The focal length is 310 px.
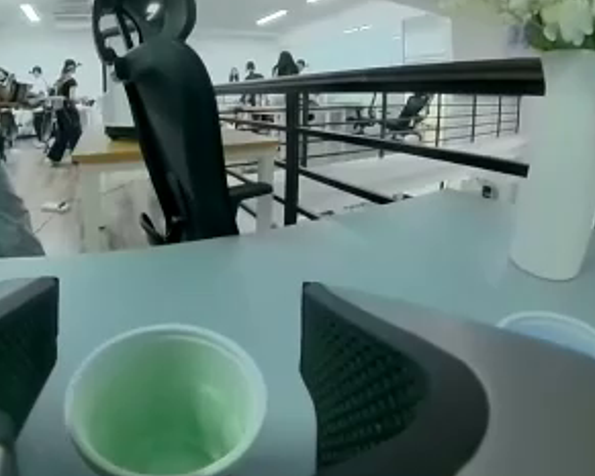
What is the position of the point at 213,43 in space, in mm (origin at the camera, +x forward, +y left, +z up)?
(4238, 1197, 3115)

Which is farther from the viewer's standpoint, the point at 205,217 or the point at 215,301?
the point at 205,217

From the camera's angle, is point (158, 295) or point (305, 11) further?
point (305, 11)

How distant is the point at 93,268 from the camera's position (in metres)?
0.305

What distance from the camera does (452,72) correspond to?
2.366ft

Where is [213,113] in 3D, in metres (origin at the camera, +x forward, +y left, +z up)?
(0.304, 0.084, 0.131)

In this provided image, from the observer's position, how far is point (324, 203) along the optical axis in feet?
9.696

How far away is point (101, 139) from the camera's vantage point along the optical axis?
3.429 feet

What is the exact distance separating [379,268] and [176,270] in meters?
0.227

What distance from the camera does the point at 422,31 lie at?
4458 millimetres

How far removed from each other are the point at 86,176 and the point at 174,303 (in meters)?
0.831

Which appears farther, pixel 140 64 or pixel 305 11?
pixel 305 11

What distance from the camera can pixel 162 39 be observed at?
27.8 centimetres

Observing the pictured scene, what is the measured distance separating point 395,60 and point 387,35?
431 millimetres

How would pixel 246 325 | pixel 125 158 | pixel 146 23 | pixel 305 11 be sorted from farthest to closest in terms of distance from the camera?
pixel 305 11
pixel 125 158
pixel 146 23
pixel 246 325

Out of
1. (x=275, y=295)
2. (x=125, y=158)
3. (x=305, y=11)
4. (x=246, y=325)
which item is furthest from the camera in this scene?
(x=305, y=11)

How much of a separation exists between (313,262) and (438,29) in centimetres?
550.4

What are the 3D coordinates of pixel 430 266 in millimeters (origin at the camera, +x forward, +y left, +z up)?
(391, -156, -37)

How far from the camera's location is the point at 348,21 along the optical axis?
4447 mm

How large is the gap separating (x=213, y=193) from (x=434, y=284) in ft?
0.880

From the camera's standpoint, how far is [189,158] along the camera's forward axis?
34.0 cm

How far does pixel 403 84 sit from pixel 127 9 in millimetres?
764

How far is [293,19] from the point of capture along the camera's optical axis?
4259 mm
